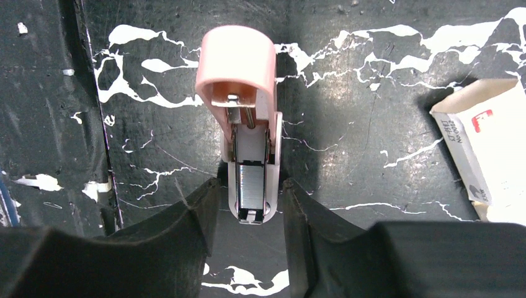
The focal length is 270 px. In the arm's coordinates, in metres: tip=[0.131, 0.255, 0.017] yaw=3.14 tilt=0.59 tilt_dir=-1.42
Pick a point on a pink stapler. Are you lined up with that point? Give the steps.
Pink stapler: pixel (239, 61)
Spot straight below the gripper: (249, 183)
Gap right in the image ≈ 0.007 m, ignoring height (the point only appears left of the landing spot because of the viewpoint)
Gap up in the image ≈ 0.061 m
Image right, in the arm's axes = (cos(yaw), sin(yaw)) = (cos(3.14), sin(3.14)) = (-1.000, 0.002)
Image up, in the arm's axes = (-sin(yaw), cos(yaw)) = (-0.002, -1.000)
Move = gap right × image right + gap up × image up = 0.007 × (-1.000, 0.002) + 0.061 × (-0.002, -1.000) = (-0.007, -0.061) m
Target = tip + move = (0.131, 0.255) + (-0.007, -0.061) = (0.124, 0.194) m
Length of the move = √((-0.007)² + (-0.061)²) = 0.061 m
Lined up (within 0.02 m)? 0.061 ≥ 0.02, so no
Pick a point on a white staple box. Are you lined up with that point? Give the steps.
White staple box: pixel (481, 145)
Spot straight below the gripper: (249, 183)
Gap right in the image ≈ 0.105 m
Gap up in the image ≈ 0.028 m
Image right, in the arm's axes = (cos(yaw), sin(yaw)) = (cos(3.14), sin(3.14)) = (-1.000, 0.002)
Image up, in the arm's axes = (-sin(yaw), cos(yaw)) = (-0.002, -1.000)
Move = gap right × image right + gap up × image up = 0.105 × (-1.000, 0.002) + 0.028 × (-0.002, -1.000) = (-0.105, -0.028) m
Target = tip + move = (0.131, 0.255) + (-0.105, -0.028) = (0.026, 0.227) m
Length of the move = √((-0.105)² + (-0.028)²) = 0.109 m
Lined up (within 0.02 m)? 0.109 ≥ 0.02, so no
